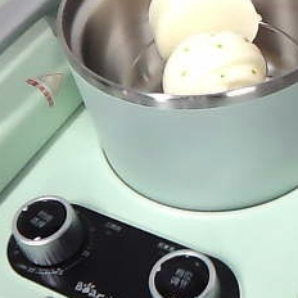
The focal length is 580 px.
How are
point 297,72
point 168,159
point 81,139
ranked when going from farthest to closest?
point 81,139, point 168,159, point 297,72

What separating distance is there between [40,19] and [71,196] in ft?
0.354

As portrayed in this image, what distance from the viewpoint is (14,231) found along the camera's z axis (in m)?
0.309

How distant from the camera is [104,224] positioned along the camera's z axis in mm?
324

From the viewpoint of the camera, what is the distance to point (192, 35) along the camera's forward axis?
33.3cm

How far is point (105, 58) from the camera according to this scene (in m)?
0.341

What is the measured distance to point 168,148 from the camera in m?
0.287

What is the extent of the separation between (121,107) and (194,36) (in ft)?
0.234

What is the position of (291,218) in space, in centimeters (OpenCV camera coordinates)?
(7.6, 3.8, 30.4)

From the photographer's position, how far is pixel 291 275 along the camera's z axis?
281 mm

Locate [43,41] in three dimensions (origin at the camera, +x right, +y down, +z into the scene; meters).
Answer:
(-0.066, -0.068, 0.381)

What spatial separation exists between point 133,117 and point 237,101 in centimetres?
5.3

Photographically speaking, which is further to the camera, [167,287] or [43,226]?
[43,226]

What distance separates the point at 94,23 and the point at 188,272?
155 mm

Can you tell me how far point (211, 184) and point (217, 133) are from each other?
4.1cm

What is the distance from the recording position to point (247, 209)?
0.313 metres

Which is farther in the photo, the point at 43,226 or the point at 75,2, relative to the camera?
the point at 75,2

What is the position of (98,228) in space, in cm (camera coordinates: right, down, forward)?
(-2.8, 4.4, 32.2)

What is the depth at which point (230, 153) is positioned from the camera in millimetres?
282

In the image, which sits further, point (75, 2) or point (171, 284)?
point (75, 2)

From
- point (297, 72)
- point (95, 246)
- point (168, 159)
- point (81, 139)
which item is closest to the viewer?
point (297, 72)

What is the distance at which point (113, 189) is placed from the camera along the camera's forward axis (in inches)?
13.46

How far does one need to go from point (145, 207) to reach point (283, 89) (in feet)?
0.366
